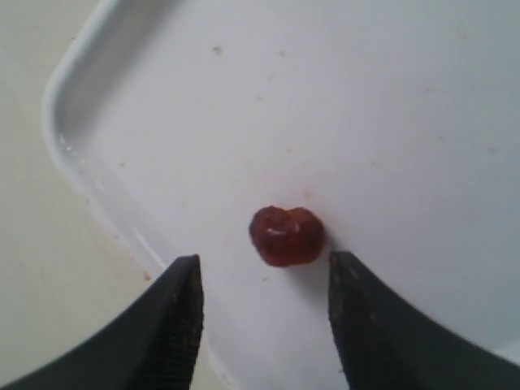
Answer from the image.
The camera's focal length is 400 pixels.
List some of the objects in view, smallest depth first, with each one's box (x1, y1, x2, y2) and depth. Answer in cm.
white plastic tray: [43, 0, 520, 390]; 12.4 cm
dark red fruit: [249, 206, 326, 267]; 12.6 cm

